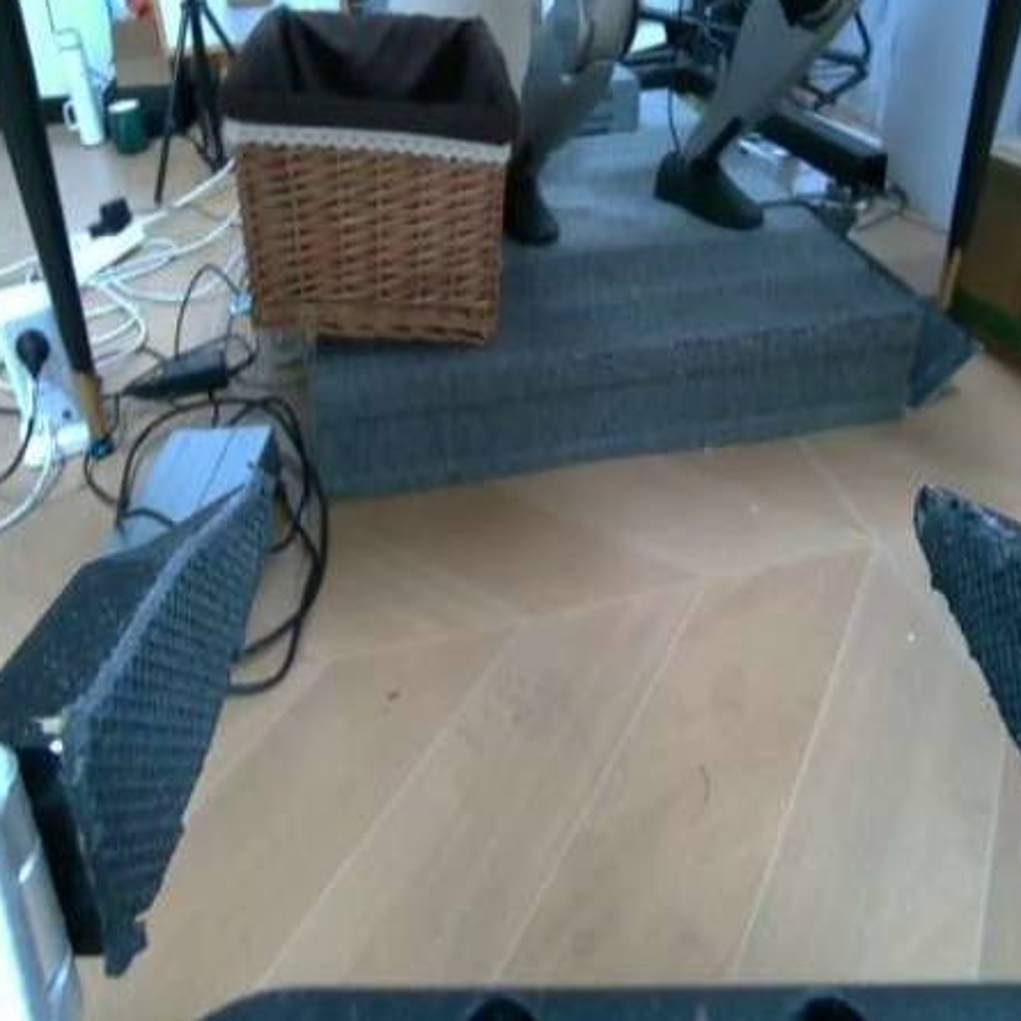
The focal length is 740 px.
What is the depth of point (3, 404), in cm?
111.0
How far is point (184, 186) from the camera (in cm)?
177.6
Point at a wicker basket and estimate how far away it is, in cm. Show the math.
Location: (370, 225)
Edges: (244, 227), (501, 243)
Size in pixels = √((501 − 244)² + (243 − 227)²) = 257 px
Physical size ≈ 29.0 cm
Distance from the camera = focal length × physical size / size in pixels = 740 × 29.0 / 257 = 83.5 cm
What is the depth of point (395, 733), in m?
0.677
